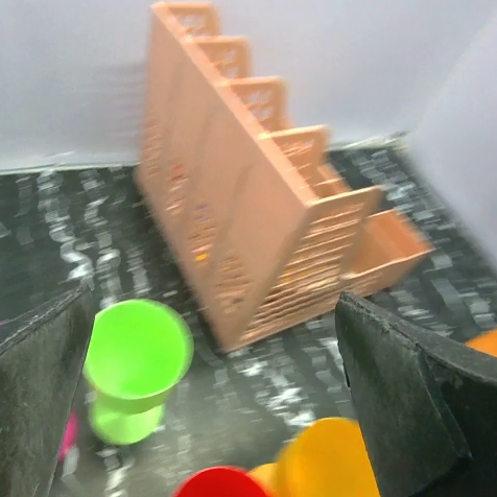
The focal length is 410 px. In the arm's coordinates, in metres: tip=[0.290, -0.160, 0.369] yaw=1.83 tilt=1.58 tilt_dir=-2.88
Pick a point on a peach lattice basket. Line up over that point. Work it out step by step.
Peach lattice basket: at (264, 228)
Spot straight below the gripper: (122, 485)
Error right in the image ~ 0.079 m
Error up in the image ~ 0.173 m
Image right, in the arm's axes = (cos(yaw), sin(yaw)) = (cos(1.83), sin(1.83)) = (-0.256, 0.967)
Image up, in the arm's axes = (-sin(yaw), cos(yaw)) = (-0.967, -0.256)
Move = error right * image right + error up * image up = 0.079 * (-0.256, 0.967) + 0.173 * (-0.967, -0.256) = (-0.188, 0.032) m
Target = tip + move = (0.290, -0.160) + (-0.188, 0.032) = (0.102, -0.128) m
Length of the move = sqrt((-0.188)**2 + 0.032**2) = 0.191 m
Lined up already (within 0.02 m)? 0.191 >= 0.02, so no
